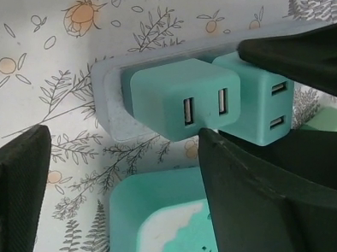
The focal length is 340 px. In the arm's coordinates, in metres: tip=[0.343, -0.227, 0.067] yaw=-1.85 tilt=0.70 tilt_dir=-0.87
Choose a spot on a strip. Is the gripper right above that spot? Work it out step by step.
Strip: at (109, 99)
Going straight down, the gripper lands at: (81, 96)
Error right in the image ≈ 0.013 m
Error up in the image ≈ 0.001 m
Image right, in the arm's axes = (cos(yaw), sin(yaw)) = (cos(-1.85), sin(-1.85)) = (-0.276, -0.961)
Image up, in the arm's axes = (-sin(yaw), cos(yaw)) = (0.961, -0.276)
Move = error right · image right + error up · image up = 0.013 · (-0.276, -0.961) + 0.001 · (0.961, -0.276) = (-0.003, -0.013) m
Target = tip + move = (0.343, -0.227) + (-0.003, -0.013) = (0.340, -0.240) m
Distance to move = √((-0.003)² + (-0.013)²) = 0.013 m
Lined up (within 0.02 m)? 0.013 < 0.02, so yes
